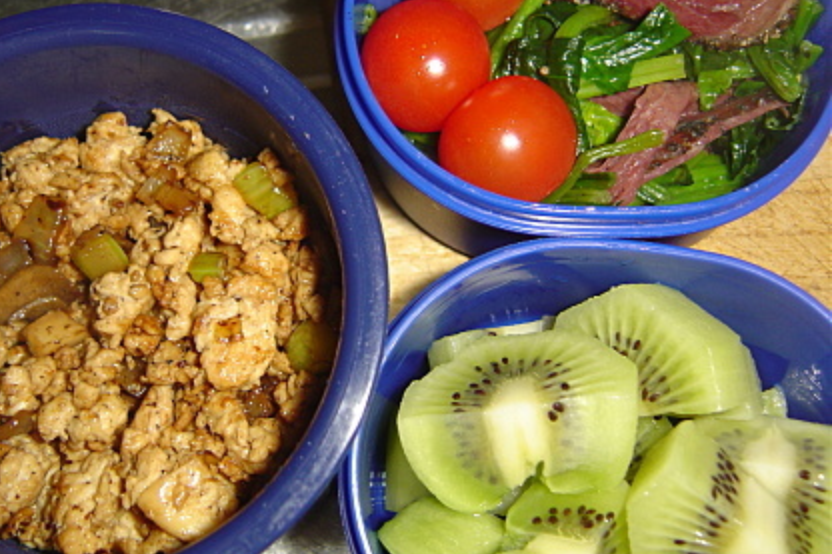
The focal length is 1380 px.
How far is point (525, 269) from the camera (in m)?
0.273
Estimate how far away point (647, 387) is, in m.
0.266
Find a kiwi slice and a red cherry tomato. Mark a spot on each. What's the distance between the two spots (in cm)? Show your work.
Kiwi slice: pixel (521, 419), depth ≈ 25.5 cm
Red cherry tomato: pixel (511, 139), depth ≈ 28.3 cm
Difference in the image plane ≈ 5.3 cm
Depth difference = 28.3 − 25.5 = 2.8 cm
Total distance = √(difference in the image plane² + depth difference²) = √(5.3² + 2.8²) = 6.0 cm
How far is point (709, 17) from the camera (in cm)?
31.2
